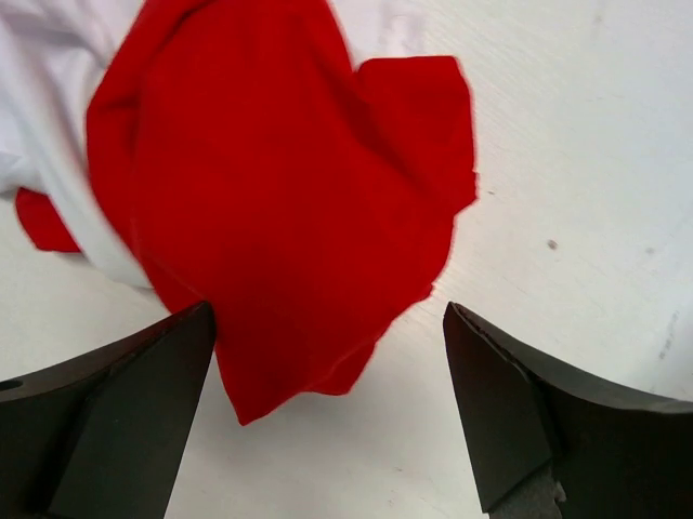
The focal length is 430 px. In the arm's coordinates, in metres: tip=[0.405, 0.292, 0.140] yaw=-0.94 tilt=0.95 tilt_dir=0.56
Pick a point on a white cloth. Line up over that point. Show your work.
White cloth: at (59, 43)
Where the gripper would land: (327, 312)
Offset right in the image ≈ -0.116 m
Offset up in the image ≈ 0.114 m
Image right, in the arm's axes = (cos(yaw), sin(yaw)) = (cos(-0.94), sin(-0.94)) = (0.590, -0.808)
Image up, in the arm's axes = (-sin(yaw), cos(yaw)) = (0.808, 0.590)
Move = offset right × image right + offset up × image up = -0.116 × (0.590, -0.808) + 0.114 × (0.808, 0.590) = (0.024, 0.161) m
Target = tip + move = (0.405, 0.292) + (0.024, 0.161) = (0.429, 0.453) m
Length of the move = √(0.024² + 0.161²) = 0.163 m
Lined up before the move (within 0.02 m)? 0.163 ≥ 0.02, so no
